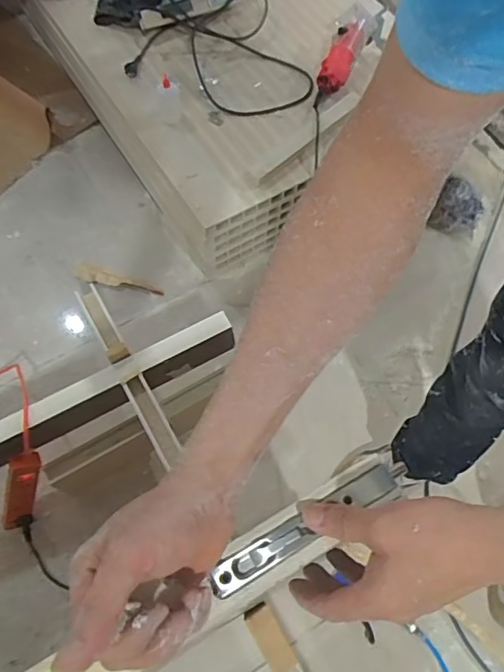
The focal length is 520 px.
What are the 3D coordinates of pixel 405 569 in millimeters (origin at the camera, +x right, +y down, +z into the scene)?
(97, 147, 329)

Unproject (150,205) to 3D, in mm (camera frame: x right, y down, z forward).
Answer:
(-303, -391, 1559)

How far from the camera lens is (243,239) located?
1.33 metres

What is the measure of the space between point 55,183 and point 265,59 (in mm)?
718

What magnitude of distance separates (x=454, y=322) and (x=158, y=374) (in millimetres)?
799

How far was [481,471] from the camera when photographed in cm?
121.4

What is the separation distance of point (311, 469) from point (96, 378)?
21.14 inches

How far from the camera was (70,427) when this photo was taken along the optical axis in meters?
1.05

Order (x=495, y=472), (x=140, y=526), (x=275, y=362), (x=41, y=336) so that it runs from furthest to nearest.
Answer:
1. (x=41, y=336)
2. (x=495, y=472)
3. (x=275, y=362)
4. (x=140, y=526)

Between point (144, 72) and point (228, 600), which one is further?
point (144, 72)

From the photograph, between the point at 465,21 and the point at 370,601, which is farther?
the point at 370,601

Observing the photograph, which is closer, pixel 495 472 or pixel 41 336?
pixel 495 472

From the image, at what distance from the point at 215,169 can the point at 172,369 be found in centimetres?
52.2

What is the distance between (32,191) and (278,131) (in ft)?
2.48

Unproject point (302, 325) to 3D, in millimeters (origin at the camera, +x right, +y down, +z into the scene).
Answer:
(33, -7, 341)

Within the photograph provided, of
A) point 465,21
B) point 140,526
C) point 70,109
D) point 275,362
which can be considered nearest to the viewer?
point 465,21

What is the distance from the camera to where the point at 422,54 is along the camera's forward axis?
258 mm

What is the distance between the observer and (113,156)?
1.66 meters

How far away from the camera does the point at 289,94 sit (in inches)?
55.14

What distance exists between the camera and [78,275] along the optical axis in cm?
142.0

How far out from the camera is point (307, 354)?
0.35 metres

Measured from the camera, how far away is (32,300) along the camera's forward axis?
140.7 cm

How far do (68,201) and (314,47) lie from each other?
860mm
